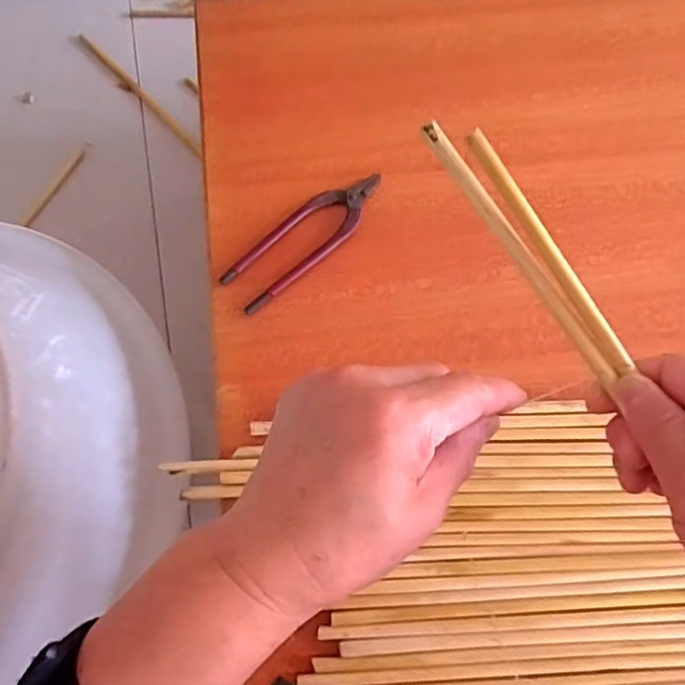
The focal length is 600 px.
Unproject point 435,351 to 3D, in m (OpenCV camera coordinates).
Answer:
(0.072, 0.007, 0.464)

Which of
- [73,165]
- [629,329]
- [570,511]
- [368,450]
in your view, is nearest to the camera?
[368,450]

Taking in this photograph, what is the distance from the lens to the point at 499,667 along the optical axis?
39.3 centimetres

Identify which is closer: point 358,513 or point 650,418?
point 358,513

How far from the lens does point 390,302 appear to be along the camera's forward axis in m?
0.474

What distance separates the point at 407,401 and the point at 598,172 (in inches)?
15.36

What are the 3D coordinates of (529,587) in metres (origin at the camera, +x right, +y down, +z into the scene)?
(0.128, 0.167, 0.407)

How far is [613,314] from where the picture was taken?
469 mm

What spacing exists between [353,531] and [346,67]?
0.448 m

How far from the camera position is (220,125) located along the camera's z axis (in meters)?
0.509

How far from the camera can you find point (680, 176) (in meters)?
0.505

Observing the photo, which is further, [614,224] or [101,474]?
[614,224]

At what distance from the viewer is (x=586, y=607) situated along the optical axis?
40.3 centimetres

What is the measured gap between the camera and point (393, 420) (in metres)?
0.204

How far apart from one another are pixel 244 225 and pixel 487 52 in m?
0.273

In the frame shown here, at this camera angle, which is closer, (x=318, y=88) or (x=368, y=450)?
(x=368, y=450)

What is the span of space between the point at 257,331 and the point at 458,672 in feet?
0.905

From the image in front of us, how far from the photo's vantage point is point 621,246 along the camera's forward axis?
488 mm

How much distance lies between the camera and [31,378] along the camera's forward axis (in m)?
0.383

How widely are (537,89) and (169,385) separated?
41.6 centimetres

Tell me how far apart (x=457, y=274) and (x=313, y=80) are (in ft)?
0.710

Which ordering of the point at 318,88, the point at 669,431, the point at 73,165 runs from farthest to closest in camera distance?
1. the point at 73,165
2. the point at 318,88
3. the point at 669,431

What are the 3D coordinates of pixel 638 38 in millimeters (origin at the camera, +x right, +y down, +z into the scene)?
(269, -277, 545)
